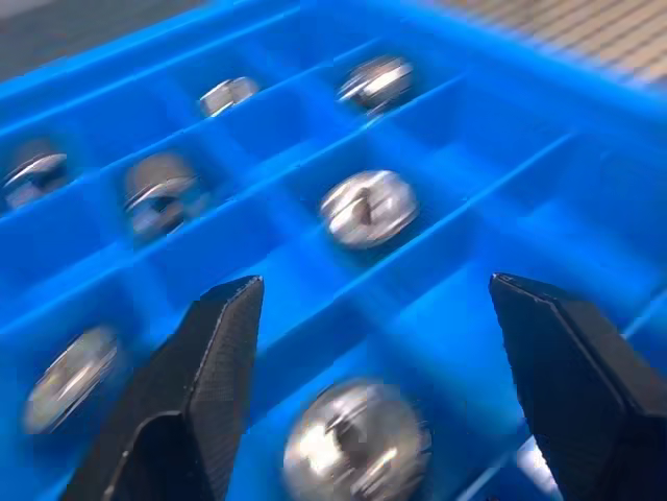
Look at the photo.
Query: Estimate depth: the spot at 236,232. (in meters)
Result: About 0.156 m.
Query: How far is the roller seen at 357,444 located from the spot at 142,90 (meters)?
Result: About 0.196 m.
Query: Is the spot at 499,44 nearer to the camera than the roller seen at 357,444, or the other way round?
Result: The roller seen at 357,444.
Query: As seen in the photo, which lies farther from the camera: the spot at 466,37 or the spot at 300,130?
Result: The spot at 300,130.
Query: Checking: how far is the spot at 242,427 from my camera right now (meters)?
Result: About 0.082 m.
Query: Using depth, how far is the spot at 466,37 from the spot at 569,165 (meters)?
Result: About 0.069 m.
Query: Depth reading at the spot at 569,165 (meters)?
Result: About 0.155 m.
